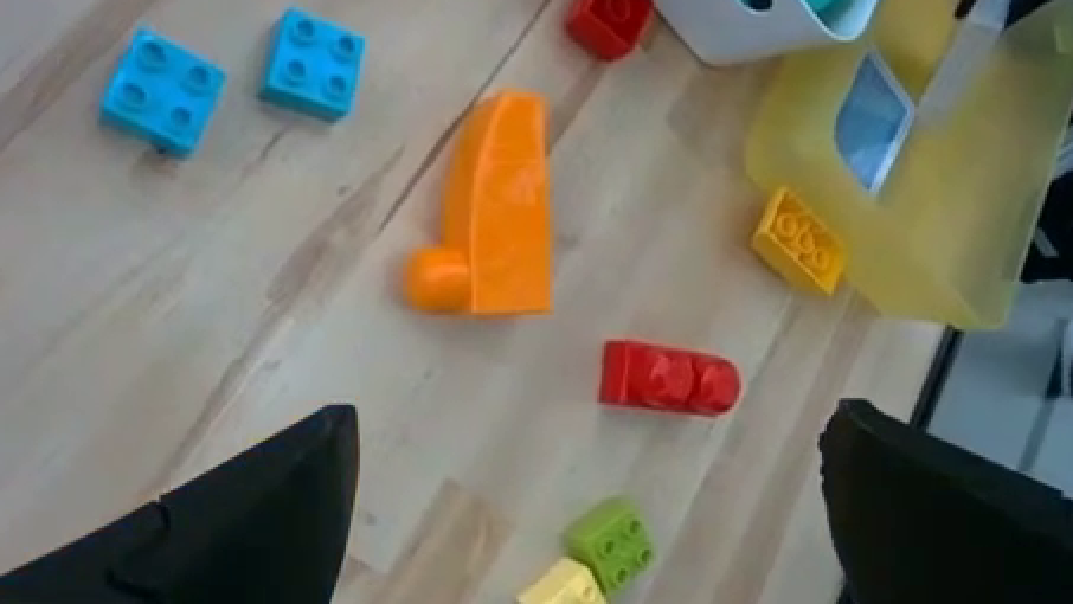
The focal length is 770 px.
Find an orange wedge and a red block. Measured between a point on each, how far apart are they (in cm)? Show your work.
Orange wedge: pixel (500, 209), depth ≈ 31.8 cm
Red block: pixel (669, 377), depth ≈ 35.6 cm
Offset across the image ≈ 10.6 cm
Depth offset = 35.6 - 31.8 = 3.8 cm
Distance = sqrt(offset across the image^2 + depth offset^2) = sqrt(10.6^2 + 3.8^2) = 11.3 cm
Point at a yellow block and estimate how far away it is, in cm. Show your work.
Position in the image: (799, 240)
Edges: (773, 271), (820, 224)
Apparent span = sqrt((820 - 773)^2 + (271 - 224)^2) = 66 px
True span ≈ 3.7 cm
Distance = focal length * true span / apparent span = 770 * 3.7 / 66 = 43.2 cm
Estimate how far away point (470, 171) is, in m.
0.32
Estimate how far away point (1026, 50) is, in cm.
54.2
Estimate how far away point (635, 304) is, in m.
0.39
